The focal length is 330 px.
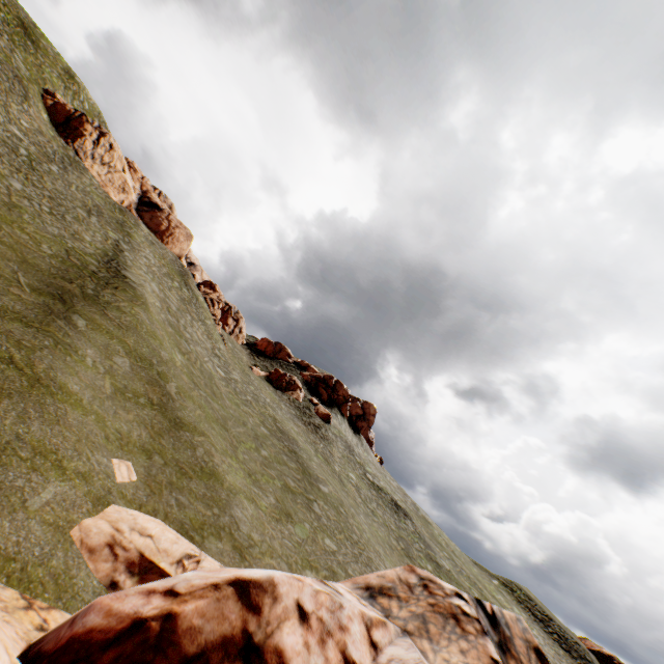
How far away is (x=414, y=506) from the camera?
5650 centimetres

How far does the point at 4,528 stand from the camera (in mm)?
7258

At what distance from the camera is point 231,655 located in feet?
15.5

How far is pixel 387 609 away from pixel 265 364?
5102 cm

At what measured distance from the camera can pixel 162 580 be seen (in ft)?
17.8

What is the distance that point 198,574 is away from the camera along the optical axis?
18.7 feet

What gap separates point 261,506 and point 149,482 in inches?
281

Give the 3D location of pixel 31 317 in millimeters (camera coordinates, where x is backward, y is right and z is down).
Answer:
(-13547, -12256, -572)

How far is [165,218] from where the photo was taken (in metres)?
52.4

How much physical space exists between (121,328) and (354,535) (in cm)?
2064

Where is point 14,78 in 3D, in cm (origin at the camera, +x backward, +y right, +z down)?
(-3581, -3430, -2736)

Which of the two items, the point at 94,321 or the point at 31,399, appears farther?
the point at 94,321

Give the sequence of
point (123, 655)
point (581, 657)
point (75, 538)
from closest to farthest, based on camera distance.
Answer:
point (123, 655) < point (75, 538) < point (581, 657)

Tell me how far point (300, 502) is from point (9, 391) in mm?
17175

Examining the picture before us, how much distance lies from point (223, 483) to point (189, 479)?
2041 millimetres

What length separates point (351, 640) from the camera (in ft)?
21.0

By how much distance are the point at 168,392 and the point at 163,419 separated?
8.95 ft

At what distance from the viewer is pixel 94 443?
11430mm

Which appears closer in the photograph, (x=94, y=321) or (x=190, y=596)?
(x=190, y=596)

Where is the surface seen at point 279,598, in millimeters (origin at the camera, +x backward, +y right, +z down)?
(-5641, -890, 4521)

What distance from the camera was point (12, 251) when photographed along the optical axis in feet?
55.1

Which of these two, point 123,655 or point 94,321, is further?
point 94,321

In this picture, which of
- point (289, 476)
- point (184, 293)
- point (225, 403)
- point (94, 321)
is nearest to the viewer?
point (94, 321)
